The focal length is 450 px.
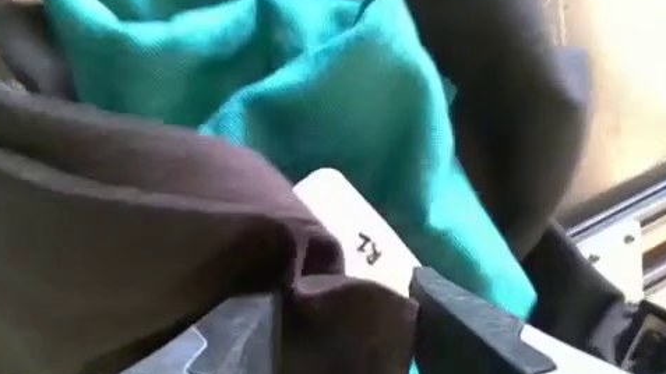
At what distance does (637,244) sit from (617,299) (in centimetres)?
10.1

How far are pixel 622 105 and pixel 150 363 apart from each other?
33.0 centimetres

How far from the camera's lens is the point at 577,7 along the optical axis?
269mm

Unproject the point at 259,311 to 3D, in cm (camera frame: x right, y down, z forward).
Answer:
(-1.3, 2.2, 7.8)

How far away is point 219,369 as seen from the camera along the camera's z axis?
0.059m

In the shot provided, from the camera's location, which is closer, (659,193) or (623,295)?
(623,295)

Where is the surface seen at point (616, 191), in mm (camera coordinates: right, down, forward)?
(195, 4, 323)

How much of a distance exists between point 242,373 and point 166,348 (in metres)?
0.012

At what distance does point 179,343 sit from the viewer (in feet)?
0.215

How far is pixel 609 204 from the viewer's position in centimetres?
32.4

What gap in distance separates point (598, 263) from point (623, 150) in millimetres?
78

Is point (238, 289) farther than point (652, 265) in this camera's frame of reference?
No

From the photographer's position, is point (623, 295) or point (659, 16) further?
point (659, 16)

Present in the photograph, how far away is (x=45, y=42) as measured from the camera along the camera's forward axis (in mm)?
167

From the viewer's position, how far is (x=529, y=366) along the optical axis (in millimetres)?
61

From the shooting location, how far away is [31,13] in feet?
0.548

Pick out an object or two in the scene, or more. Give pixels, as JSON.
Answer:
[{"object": "small white tag", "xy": [352, 236]}, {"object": "crumpled teal-green towel", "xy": [298, 83]}]

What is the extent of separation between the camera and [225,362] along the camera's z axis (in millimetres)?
61
